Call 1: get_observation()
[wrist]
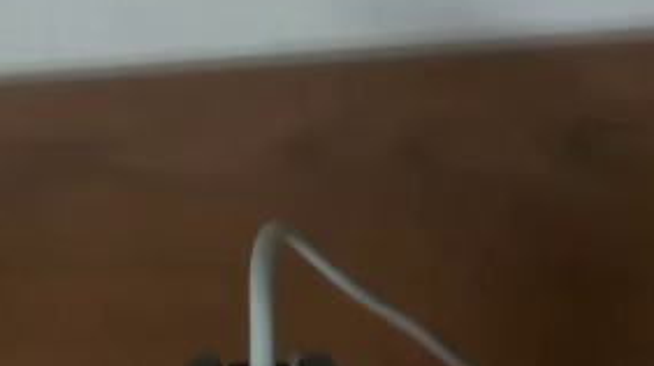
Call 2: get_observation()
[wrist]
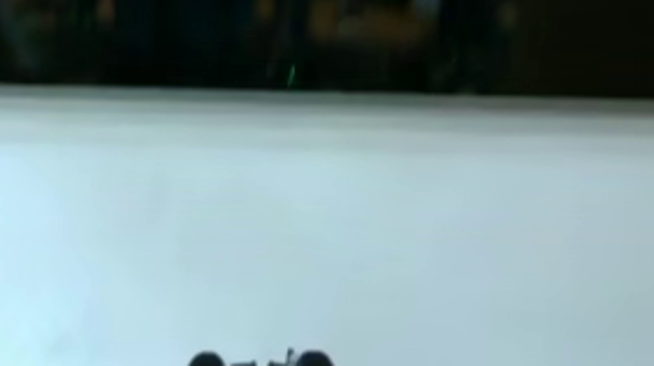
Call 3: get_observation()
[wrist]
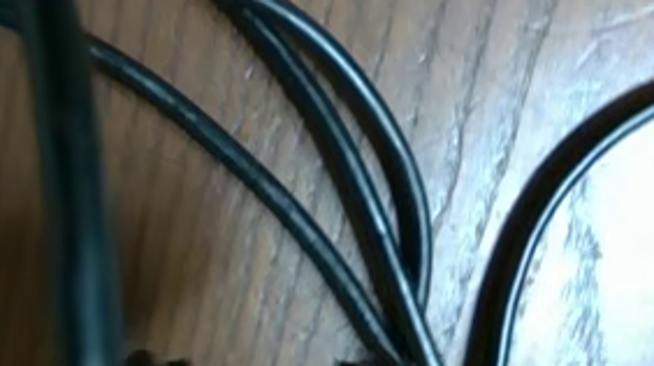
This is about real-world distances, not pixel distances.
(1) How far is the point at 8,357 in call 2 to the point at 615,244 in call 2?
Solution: 63.8 centimetres
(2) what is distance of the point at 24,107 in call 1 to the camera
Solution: 67.9 centimetres
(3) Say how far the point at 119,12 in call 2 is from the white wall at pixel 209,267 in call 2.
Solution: 24.7 centimetres
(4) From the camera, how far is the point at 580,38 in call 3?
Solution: 14.3 centimetres
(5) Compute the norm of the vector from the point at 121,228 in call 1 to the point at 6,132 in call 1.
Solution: 17.8 centimetres
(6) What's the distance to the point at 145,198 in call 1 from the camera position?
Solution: 59.4 centimetres
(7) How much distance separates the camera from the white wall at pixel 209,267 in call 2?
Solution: 70.3 centimetres
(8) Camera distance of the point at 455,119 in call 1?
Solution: 57.8 centimetres
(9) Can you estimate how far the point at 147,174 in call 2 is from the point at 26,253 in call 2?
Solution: 12.6 centimetres
